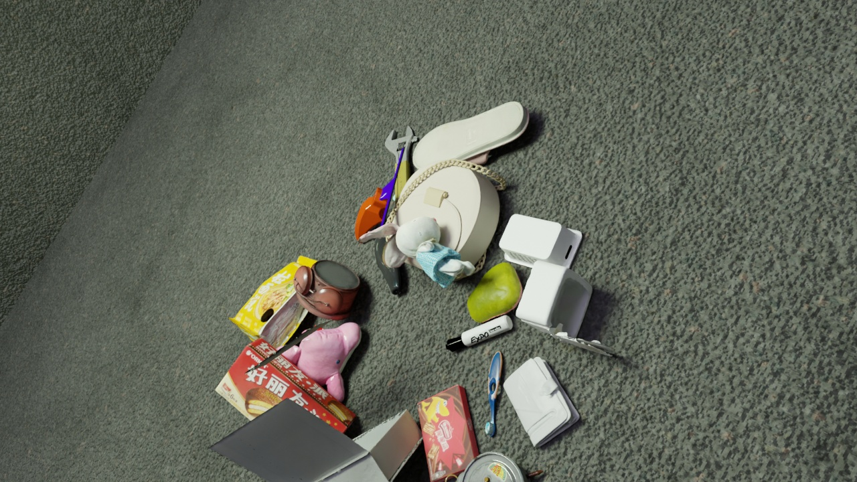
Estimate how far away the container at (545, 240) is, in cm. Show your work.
Opposite edges: (502, 234), (576, 253)
Actual size across the view: about 12.7 cm
Size in the image = sqrt((576 - 502)^2 + (253 - 234)^2) = 76 px
Focal length: about 610 px
Depth = focal length * actual size / size in the image = 610 * 12.7 / 76 = 101.9 cm
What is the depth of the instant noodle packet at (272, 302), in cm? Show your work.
Opposite edges: (317, 260), (247, 336)
Actual size across the view: about 22.5 cm
Size in the image = sqrt((317 - 247)^2 + (336 - 260)^2) = 103 px
Depth = focal length * actual size / size in the image = 610 * 22.5 / 103 = 133.3 cm
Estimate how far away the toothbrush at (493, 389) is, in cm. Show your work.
Opposite edges: (497, 351), (488, 436)
Actual size across the view: about 13.5 cm
Size in the image = sqrt((497 - 488)^2 + (436 - 351)^2) = 85 px
Depth = focal length * actual size / size in the image = 610 * 13.5 / 85 = 96.9 cm
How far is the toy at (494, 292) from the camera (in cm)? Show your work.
Opposite edges: (466, 306), (520, 280)
Actual size across the view: about 10.0 cm
Size in the image = sqrt((520 - 466)^2 + (306 - 280)^2) = 60 px
Depth = focal length * actual size / size in the image = 610 * 10.0 / 60 = 101.7 cm
